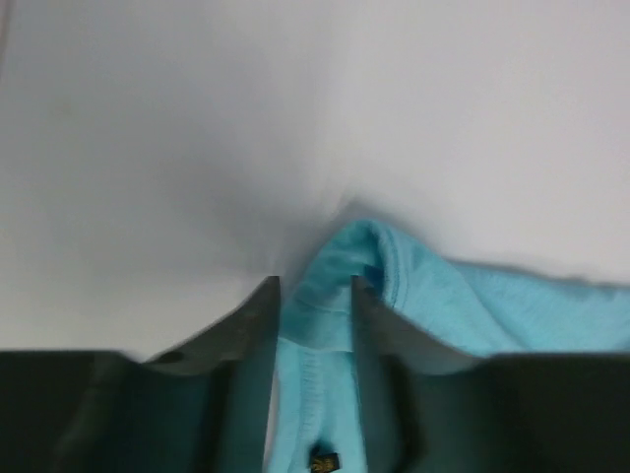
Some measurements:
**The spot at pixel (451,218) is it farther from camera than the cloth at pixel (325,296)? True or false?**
True.

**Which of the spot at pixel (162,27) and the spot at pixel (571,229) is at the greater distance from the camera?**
The spot at pixel (571,229).

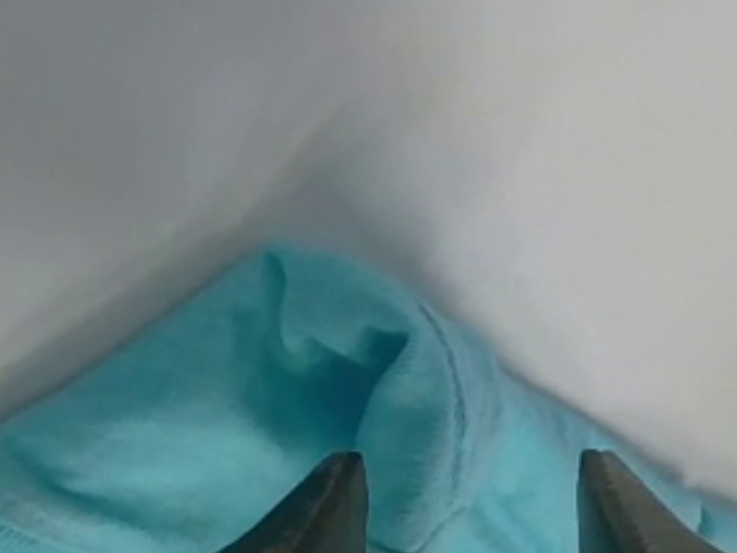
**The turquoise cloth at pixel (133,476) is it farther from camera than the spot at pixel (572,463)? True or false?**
False.

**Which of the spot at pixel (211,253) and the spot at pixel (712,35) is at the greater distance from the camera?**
The spot at pixel (712,35).

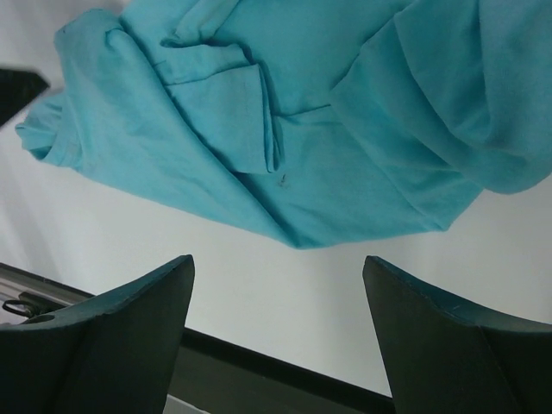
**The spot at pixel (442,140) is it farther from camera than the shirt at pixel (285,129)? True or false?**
False.

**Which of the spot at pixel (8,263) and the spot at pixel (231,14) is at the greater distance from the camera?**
The spot at pixel (8,263).

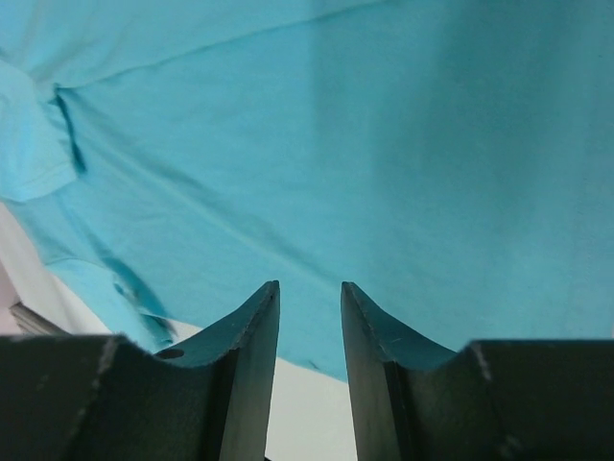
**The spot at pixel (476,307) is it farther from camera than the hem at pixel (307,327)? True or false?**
False.

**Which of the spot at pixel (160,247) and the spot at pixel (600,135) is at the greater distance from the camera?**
The spot at pixel (160,247).

